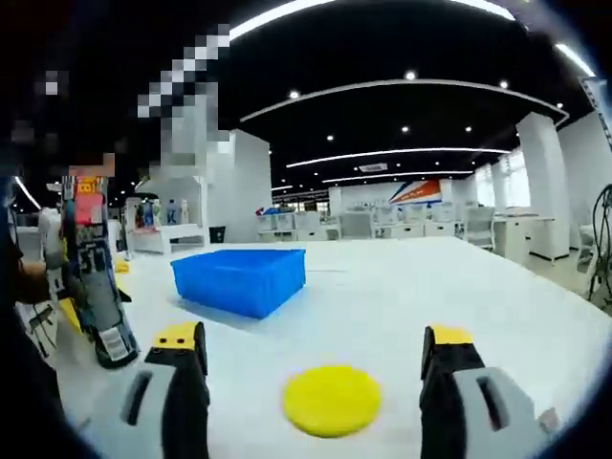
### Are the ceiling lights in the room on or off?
The ceiling lights are on.

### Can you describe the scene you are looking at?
I am looking across a white tabletop in a large, bright office-like room with a black ceiling and long strip lights. A blue box and a yellow item are on the table, and a tall, dark, cylindrical container is at the left. Chairs, desks and white pillars can be seen in the background.

### Quick one: the point at <245, 309> or the point at <432, 247>, which is farther out from the camera? Tell me briefly.
The point at <432, 247> is deeper.

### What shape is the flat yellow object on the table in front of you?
Round, like a disc

### What's the camera depth reading for the point at <368, 82> in m? Tell me briefly.
That's 2.20 metres.

### Of the yellow lid at <333, 402> and the blue box at <240, 280>, which sits deeper in the scene? Tell me briefly.
The blue box is further.

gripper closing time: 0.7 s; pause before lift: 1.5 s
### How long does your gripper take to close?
0.7 s

